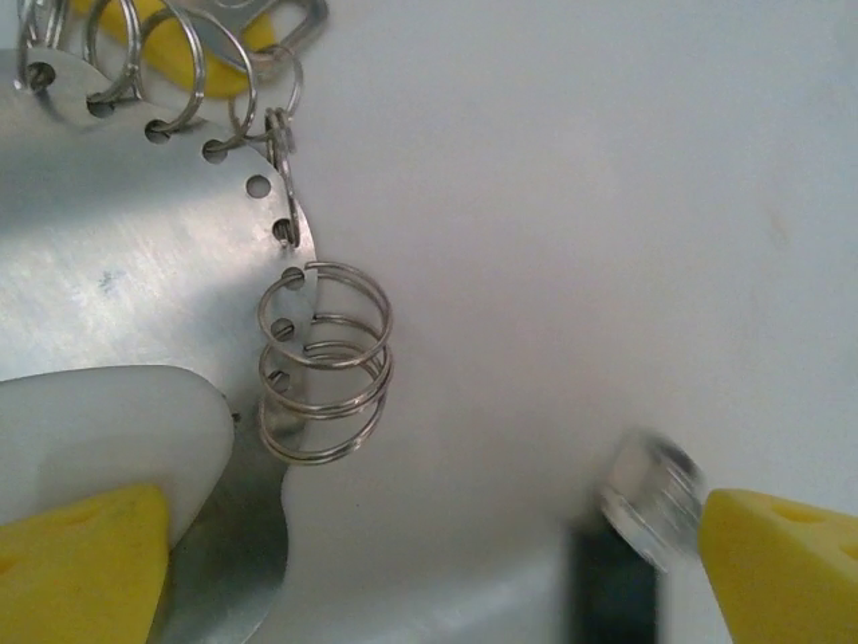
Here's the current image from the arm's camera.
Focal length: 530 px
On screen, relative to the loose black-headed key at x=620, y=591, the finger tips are higher.
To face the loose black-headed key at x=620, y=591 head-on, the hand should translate 1.6 in right and 1.2 in down.
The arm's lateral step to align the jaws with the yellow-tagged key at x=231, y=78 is 1.5 in left.
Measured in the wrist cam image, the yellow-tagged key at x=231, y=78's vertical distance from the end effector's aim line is 2.8 in up.
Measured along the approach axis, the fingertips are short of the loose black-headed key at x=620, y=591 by 0.4 in.
